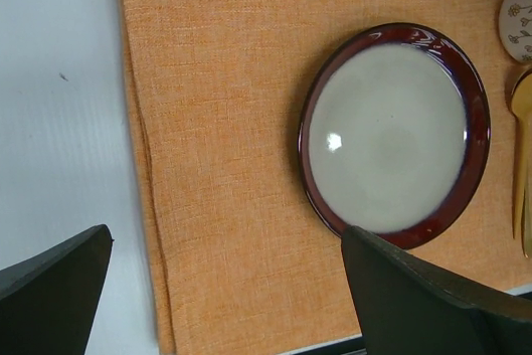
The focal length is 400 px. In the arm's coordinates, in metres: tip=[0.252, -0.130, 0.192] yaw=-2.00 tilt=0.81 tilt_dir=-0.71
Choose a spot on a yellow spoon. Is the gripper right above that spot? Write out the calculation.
Yellow spoon: at (531, 89)
Where the gripper would land: (167, 186)
Gap right in the image ~ 0.365 m
Gap up in the image ~ 0.087 m
Image right, in the arm's axes = (cos(yaw), sin(yaw)) = (cos(-2.00), sin(-2.00)) = (-0.416, -0.909)
Image up, in the arm's axes = (-sin(yaw), cos(yaw)) = (0.909, -0.416)
Move = gap right * image right + gap up * image up = 0.365 * (-0.416, -0.909) + 0.087 * (0.909, -0.416) = (-0.073, -0.368) m
Target = tip + move = (0.252, -0.130) + (-0.073, -0.368) = (0.179, -0.498) m
Distance to move = sqrt((-0.073)**2 + (-0.368)**2) = 0.375 m
Lined up (within 0.02 m)? 0.375 >= 0.02, so no
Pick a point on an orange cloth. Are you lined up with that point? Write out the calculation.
Orange cloth: at (233, 23)
Where the gripper would land: (167, 186)
Gap right in the image ~ 0.053 m
Gap up in the image ~ 0.125 m
Image right, in the arm's axes = (cos(yaw), sin(yaw)) = (cos(-2.00), sin(-2.00)) = (-0.416, -0.909)
Image up, in the arm's axes = (-sin(yaw), cos(yaw)) = (0.909, -0.416)
Move = gap right * image right + gap up * image up = 0.053 * (-0.416, -0.909) + 0.125 * (0.909, -0.416) = (0.092, -0.100) m
Target = tip + move = (0.252, -0.130) + (0.092, -0.100) = (0.344, -0.230) m
Distance to move = sqrt(0.092**2 + (-0.100)**2) = 0.136 m
Lined up (within 0.02 m)? 0.136 >= 0.02, so no
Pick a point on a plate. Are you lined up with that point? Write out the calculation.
Plate: at (394, 136)
Where the gripper would land: (167, 186)
Gap right in the image ~ 0.208 m
Gap up in the image ~ 0.039 m
Image right, in the arm's axes = (cos(yaw), sin(yaw)) = (cos(-2.00), sin(-2.00)) = (-0.416, -0.909)
Image up, in the arm's axes = (-sin(yaw), cos(yaw)) = (0.909, -0.416)
Move = gap right * image right + gap up * image up = 0.208 * (-0.416, -0.909) + 0.039 * (0.909, -0.416) = (-0.051, -0.205) m
Target = tip + move = (0.252, -0.130) + (-0.051, -0.205) = (0.201, -0.335) m
Distance to move = sqrt((-0.051)**2 + (-0.205)**2) = 0.211 m
Lined up (within 0.02 m)? 0.211 >= 0.02, so no
